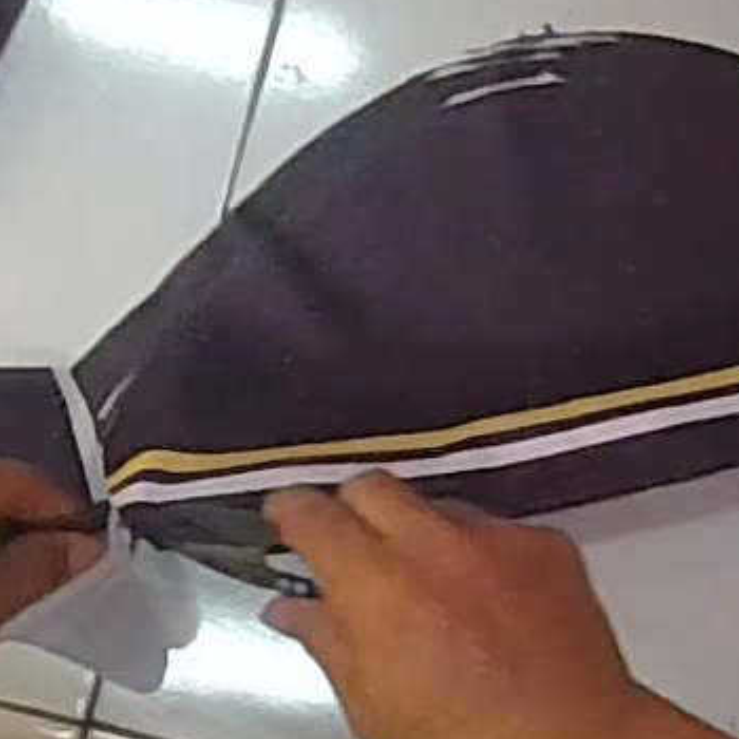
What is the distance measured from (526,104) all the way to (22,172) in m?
0.220

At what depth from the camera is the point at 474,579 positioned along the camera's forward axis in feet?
1.203

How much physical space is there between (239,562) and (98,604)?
0.066 meters

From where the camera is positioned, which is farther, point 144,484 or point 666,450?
point 666,450

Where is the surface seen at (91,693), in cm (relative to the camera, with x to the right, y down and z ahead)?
(-11.8, 13.8, 54.6)

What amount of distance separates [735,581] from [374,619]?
258 millimetres

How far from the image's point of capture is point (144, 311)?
0.540m

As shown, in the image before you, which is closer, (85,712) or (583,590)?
(583,590)

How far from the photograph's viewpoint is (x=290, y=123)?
1.828 ft

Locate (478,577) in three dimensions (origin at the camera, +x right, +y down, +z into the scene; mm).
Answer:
(32, 60, 367)

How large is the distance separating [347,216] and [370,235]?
0.013 meters

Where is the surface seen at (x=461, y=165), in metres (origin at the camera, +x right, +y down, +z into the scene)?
(0.041, -0.090, 0.558)

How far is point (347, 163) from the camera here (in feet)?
1.824

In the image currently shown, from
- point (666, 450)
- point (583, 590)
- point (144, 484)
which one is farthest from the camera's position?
point (666, 450)

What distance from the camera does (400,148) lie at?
1.822 ft

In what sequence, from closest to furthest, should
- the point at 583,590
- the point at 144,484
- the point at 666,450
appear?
1. the point at 583,590
2. the point at 144,484
3. the point at 666,450

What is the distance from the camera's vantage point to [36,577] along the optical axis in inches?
16.26

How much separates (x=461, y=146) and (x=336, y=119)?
0.056m

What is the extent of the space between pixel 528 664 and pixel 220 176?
0.926 ft

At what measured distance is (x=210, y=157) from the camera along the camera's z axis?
0.556 meters

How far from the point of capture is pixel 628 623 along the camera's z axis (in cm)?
56.3

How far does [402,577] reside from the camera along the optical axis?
1.196 feet
